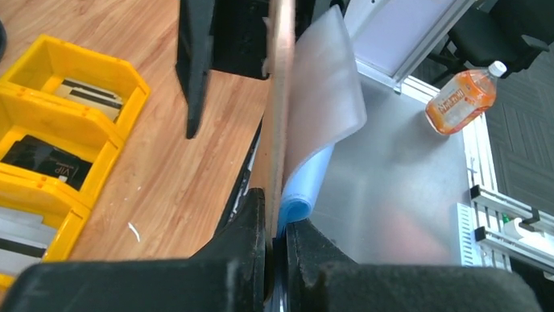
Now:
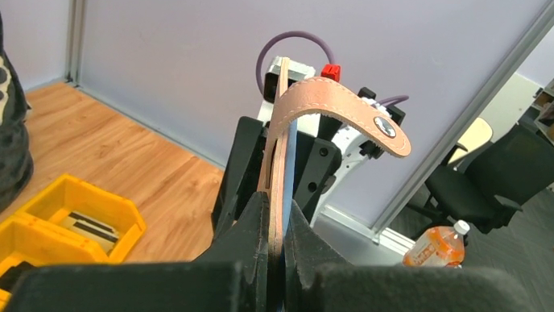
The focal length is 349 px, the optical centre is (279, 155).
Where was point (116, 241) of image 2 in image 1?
[120, 107]
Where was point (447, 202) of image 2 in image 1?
[467, 47]
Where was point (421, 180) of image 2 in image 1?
[456, 17]
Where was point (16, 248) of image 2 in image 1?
[14, 122]
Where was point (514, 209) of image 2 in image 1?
[541, 49]
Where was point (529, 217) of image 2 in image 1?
[549, 58]
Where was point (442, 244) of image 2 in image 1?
[473, 89]
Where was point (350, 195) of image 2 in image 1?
[371, 41]
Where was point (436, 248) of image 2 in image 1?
[465, 94]
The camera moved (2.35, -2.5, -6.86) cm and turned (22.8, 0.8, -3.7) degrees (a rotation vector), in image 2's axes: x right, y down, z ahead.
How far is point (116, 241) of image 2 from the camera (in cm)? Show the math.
In image 1: (120, 107)
Lens distortion: small
Without the rotation = (120, 107) rotated by (-22.8, -0.8, 3.7) degrees = (110, 237)
Disparity in x = 110 - 116 = -6 px, too small to triangulate
Depth by eye ≈ 66.5 cm
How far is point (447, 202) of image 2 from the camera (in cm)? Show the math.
In image 1: (467, 47)
Lens distortion: small
Without the rotation = (467, 47) rotated by (-22.8, -0.8, 3.7) degrees = (456, 201)
Disparity in x = 456 - 447 = 9 px, too small to triangulate
Depth by eye ≈ 214.6 cm
